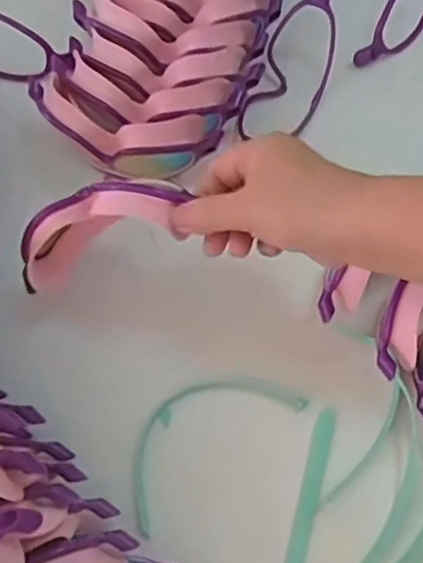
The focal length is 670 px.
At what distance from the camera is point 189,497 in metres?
0.47

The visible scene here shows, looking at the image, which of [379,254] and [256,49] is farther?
[256,49]

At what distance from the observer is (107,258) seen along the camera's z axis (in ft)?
1.77

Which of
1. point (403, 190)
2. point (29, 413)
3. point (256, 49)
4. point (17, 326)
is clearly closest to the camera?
point (403, 190)

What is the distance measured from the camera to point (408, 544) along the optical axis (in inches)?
17.28

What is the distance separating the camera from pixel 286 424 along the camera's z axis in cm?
49.6

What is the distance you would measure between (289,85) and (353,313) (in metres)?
0.23

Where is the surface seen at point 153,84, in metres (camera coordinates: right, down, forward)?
(-0.045, -0.157, 0.565)

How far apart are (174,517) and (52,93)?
329 mm

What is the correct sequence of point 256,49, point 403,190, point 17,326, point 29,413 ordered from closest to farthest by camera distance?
point 403,190, point 29,413, point 17,326, point 256,49

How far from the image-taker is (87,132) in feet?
1.77

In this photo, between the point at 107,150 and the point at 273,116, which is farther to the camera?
the point at 273,116

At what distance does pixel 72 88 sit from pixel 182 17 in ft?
0.36

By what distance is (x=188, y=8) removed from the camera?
581mm

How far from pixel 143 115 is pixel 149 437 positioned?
25.2cm

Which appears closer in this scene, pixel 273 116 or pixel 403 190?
pixel 403 190

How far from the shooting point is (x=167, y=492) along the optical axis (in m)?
0.47

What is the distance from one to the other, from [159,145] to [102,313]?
5.35 inches

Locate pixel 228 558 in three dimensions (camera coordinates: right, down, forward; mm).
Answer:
(12, 194, 455)

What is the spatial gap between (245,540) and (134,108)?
341 mm

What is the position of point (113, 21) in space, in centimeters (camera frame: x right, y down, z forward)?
(-7.8, -20.8, 57.4)

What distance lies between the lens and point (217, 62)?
563 mm

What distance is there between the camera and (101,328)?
537mm
